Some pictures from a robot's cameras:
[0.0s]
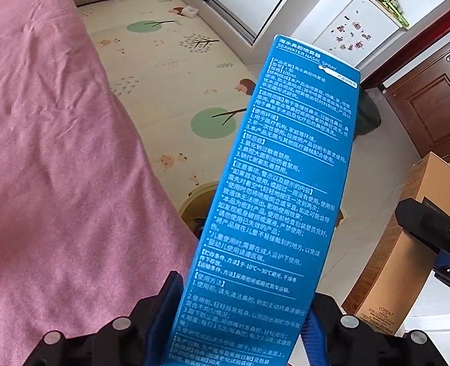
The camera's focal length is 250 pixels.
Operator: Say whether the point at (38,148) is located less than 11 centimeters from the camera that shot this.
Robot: no
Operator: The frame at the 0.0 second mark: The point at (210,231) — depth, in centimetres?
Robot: 8.0 centimeters
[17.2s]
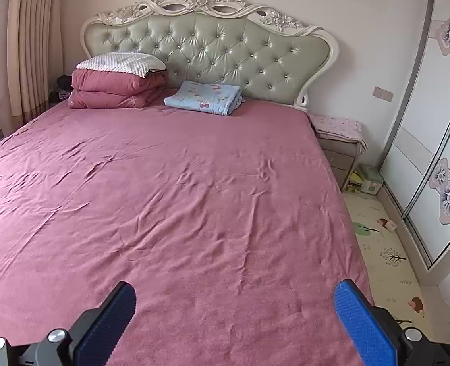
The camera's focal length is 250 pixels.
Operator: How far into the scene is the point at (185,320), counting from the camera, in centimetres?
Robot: 44.9 centimeters
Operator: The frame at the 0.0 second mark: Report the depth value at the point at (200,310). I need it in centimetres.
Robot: 7.5 centimeters
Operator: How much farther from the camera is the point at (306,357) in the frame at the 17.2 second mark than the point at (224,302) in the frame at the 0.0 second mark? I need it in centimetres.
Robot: 31.6 centimeters
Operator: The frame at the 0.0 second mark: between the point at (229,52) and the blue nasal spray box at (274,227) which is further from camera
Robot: the point at (229,52)
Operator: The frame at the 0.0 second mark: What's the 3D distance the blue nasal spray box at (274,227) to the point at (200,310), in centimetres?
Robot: 3.8 centimeters
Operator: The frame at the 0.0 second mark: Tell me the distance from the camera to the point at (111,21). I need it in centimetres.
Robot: 108.7 centimeters
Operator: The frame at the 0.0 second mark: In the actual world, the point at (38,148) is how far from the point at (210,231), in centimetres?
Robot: 31.6 centimeters
